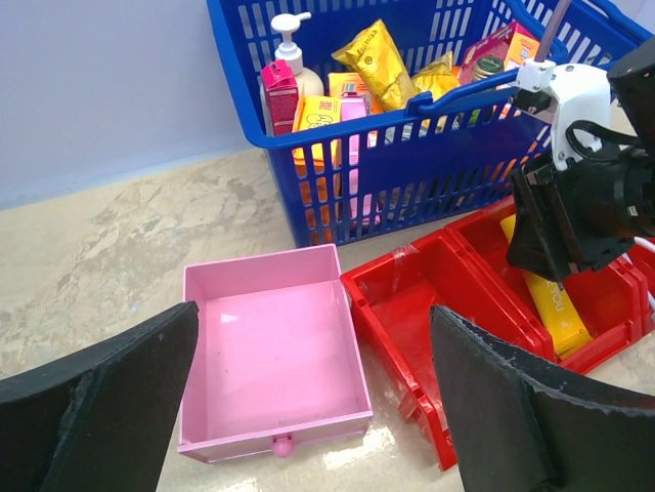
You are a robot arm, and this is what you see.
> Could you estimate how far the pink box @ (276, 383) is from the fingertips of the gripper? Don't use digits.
twenty-seven centimetres
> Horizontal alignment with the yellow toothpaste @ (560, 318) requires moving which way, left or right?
right
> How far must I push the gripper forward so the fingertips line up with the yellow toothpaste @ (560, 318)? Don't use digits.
fourteen centimetres
